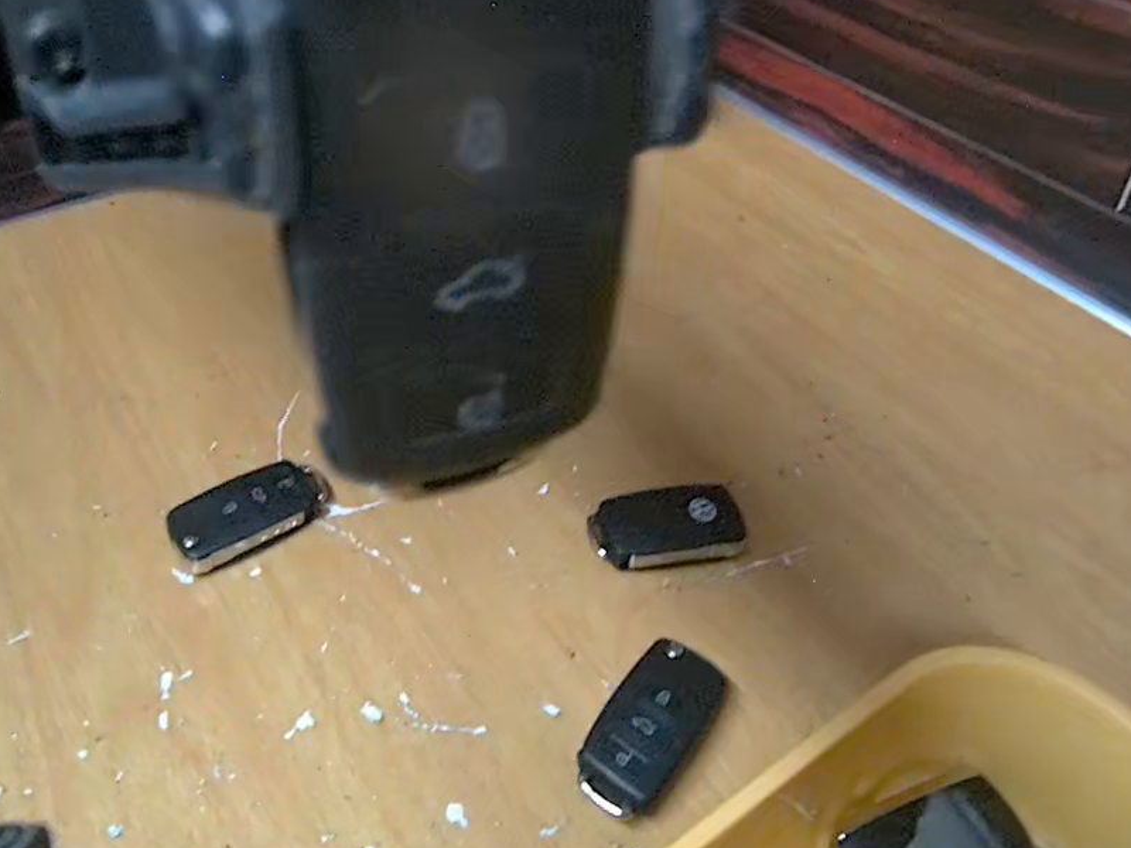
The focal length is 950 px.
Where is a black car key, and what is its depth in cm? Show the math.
Position in the image: (660, 713)
Edges: (596, 803), (699, 656)
Apparent size = sqrt((699 - 596)**2 + (803 - 656)**2) = 179 px
Actual size ~ 6.7 cm
Distance from the camera = focal length * actual size / apparent size = 950 * 6.7 / 179 = 35.6 cm
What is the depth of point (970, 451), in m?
0.483
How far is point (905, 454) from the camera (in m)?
0.483
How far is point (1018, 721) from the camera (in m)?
0.326
